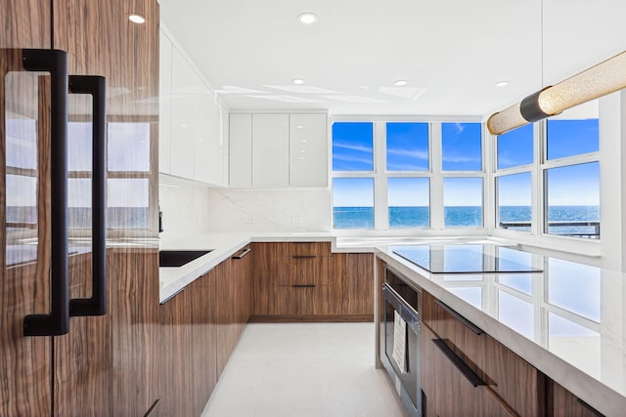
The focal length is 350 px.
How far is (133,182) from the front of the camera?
85 centimetres

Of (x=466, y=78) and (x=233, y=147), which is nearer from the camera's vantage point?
(x=466, y=78)

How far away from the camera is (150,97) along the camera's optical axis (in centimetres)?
96

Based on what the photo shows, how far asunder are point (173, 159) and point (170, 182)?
2.60ft

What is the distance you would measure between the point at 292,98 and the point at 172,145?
5.47 ft

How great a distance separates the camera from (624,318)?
2.73 ft

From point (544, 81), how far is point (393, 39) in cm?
172

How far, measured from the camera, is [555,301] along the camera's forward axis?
1.01 m

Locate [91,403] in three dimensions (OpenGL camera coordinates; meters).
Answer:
(-0.42, -0.37, -0.66)

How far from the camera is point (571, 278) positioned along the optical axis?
1.29 m

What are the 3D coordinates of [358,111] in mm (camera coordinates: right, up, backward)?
(543, 1155, -4184)

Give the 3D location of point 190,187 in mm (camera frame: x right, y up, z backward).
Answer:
(-1268, 212, -3621)

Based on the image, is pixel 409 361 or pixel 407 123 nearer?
pixel 409 361

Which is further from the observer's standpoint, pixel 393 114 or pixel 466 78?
pixel 393 114

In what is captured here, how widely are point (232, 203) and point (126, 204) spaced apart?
3.52 meters

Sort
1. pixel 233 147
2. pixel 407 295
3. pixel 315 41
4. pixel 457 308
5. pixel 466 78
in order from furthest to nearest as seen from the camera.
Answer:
pixel 233 147 > pixel 466 78 > pixel 315 41 > pixel 407 295 > pixel 457 308

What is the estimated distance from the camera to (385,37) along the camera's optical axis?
2.36m

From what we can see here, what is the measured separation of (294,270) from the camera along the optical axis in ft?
11.8

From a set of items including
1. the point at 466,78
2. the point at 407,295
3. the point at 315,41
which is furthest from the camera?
the point at 466,78

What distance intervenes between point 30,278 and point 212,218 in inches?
151

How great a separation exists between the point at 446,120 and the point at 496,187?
1051 mm

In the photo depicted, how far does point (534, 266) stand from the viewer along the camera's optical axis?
1.52m

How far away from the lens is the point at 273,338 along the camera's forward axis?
3164mm
